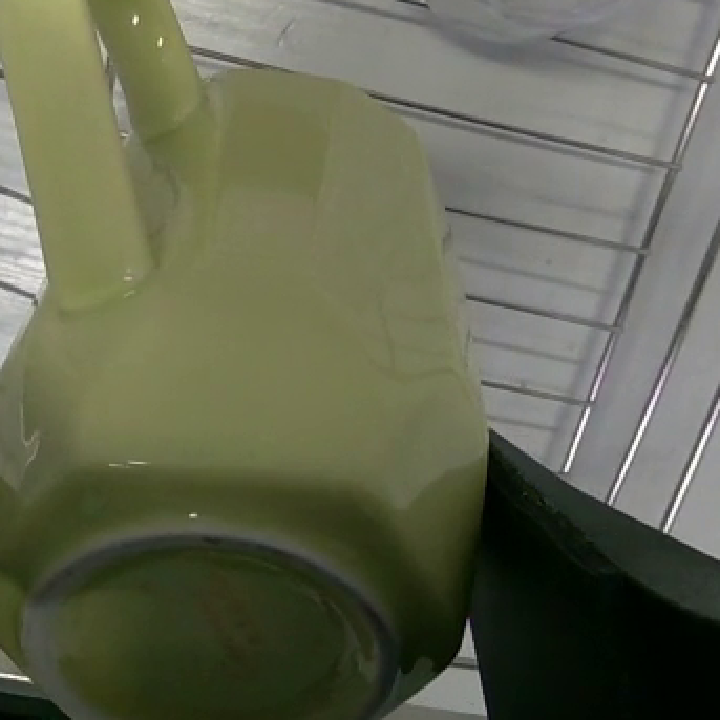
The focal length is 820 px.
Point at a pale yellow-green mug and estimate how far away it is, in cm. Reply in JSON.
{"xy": [231, 471], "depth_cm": 9.0}
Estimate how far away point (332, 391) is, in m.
0.096
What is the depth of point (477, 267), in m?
0.313
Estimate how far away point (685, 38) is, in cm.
28.8
